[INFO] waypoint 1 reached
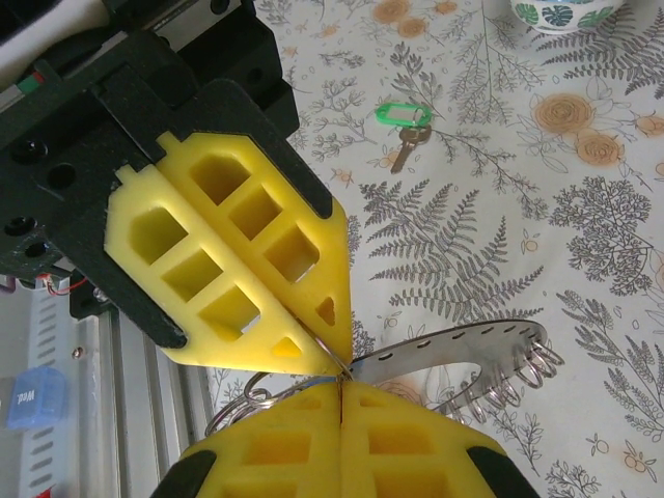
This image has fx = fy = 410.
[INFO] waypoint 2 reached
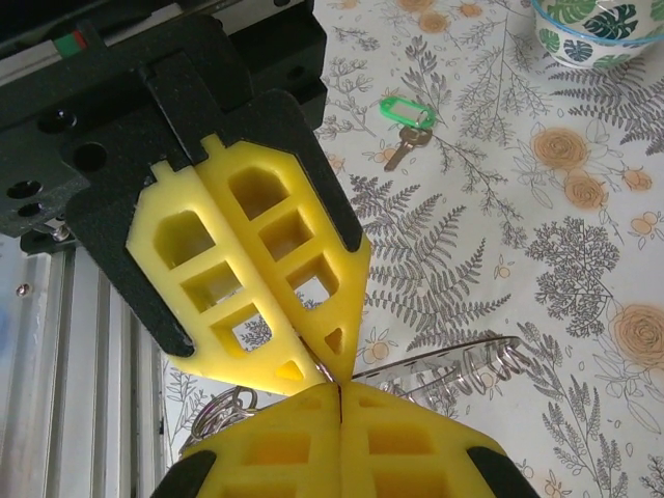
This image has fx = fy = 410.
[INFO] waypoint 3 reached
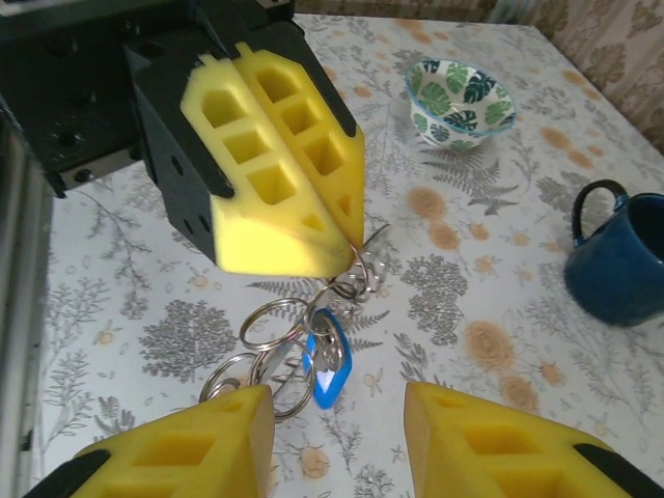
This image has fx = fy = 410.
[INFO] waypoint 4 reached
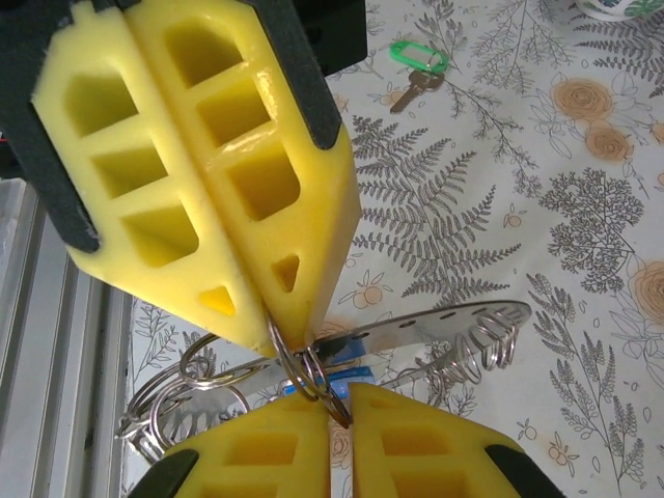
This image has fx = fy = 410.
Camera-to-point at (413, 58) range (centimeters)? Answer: 31.7
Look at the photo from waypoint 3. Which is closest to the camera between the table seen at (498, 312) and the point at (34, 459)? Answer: point at (34, 459)
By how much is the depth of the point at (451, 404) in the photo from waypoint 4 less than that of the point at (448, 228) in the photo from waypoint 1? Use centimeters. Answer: 8.1
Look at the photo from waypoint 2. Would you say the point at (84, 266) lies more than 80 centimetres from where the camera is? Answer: No.
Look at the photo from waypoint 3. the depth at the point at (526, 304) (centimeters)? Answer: 35.1
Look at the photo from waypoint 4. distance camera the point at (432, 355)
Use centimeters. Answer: 21.8
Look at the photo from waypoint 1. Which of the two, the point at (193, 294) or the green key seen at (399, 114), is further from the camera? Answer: green key seen at (399, 114)
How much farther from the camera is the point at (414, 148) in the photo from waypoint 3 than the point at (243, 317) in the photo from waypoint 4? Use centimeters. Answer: 37.4
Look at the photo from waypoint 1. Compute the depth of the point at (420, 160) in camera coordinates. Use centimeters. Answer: 32.2
